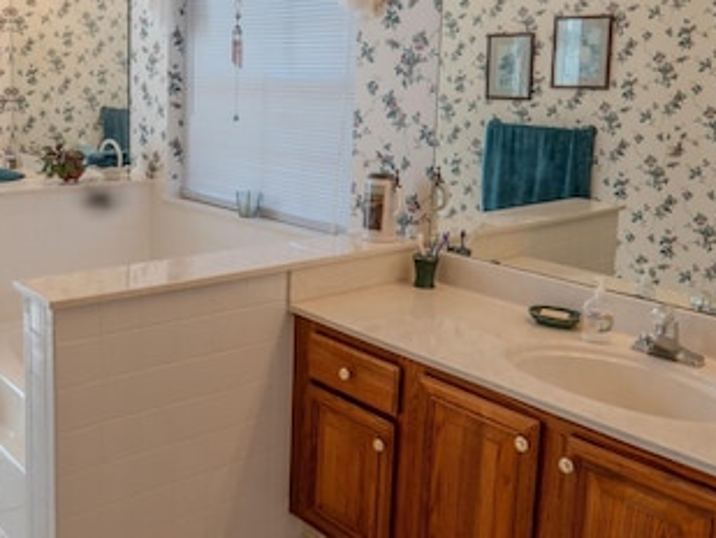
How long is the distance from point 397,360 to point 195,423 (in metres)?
0.57

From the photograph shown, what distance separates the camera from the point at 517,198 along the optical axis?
243 cm

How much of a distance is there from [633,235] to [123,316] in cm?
131

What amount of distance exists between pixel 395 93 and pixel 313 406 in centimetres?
105

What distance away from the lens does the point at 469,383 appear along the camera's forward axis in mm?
1912

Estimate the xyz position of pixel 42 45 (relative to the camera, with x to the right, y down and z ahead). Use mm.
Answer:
(-1812, -1287, 4332)

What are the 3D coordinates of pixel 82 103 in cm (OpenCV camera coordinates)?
(-145, -87, 403)

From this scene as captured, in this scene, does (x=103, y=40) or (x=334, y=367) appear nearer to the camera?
(x=334, y=367)

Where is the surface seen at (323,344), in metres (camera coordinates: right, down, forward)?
(-0.10, 0.20, 2.23)

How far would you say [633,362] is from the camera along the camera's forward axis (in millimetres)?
2079

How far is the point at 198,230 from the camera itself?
11.5 feet

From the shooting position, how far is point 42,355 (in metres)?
1.85

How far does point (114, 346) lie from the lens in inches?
76.2

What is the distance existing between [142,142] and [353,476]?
2.15m

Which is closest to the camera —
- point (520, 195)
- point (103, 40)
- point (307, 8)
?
point (520, 195)

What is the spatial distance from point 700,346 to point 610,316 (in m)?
0.20

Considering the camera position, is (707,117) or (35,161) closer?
(707,117)

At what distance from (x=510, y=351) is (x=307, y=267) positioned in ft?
1.93

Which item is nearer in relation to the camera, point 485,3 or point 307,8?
point 485,3

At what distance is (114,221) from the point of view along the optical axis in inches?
144

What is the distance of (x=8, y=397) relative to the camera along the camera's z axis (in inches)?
111

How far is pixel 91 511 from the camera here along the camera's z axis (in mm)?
1986

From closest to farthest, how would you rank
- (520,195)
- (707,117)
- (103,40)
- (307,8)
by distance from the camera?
(707,117)
(520,195)
(307,8)
(103,40)
